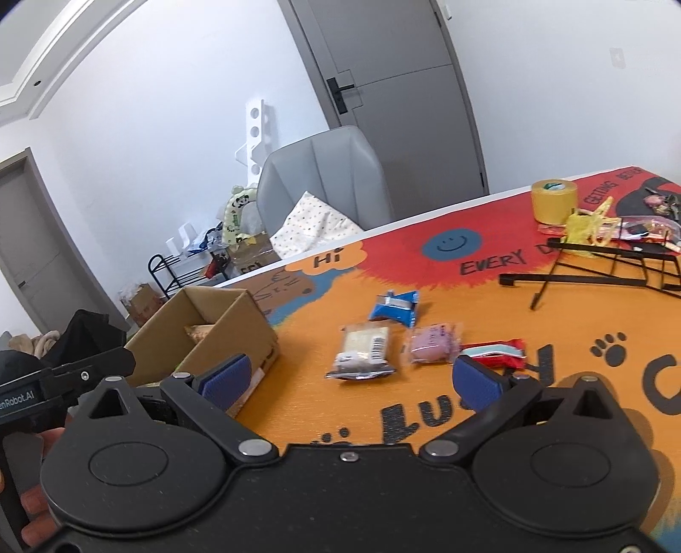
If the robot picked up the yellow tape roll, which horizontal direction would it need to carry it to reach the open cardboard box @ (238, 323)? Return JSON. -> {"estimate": "left"}
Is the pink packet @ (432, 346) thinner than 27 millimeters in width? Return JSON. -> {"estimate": false}
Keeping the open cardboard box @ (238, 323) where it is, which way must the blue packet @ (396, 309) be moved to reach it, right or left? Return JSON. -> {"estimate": "left"}
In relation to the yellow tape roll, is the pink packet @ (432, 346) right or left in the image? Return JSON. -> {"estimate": "left"}
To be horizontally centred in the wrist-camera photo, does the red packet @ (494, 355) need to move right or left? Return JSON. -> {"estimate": "left"}
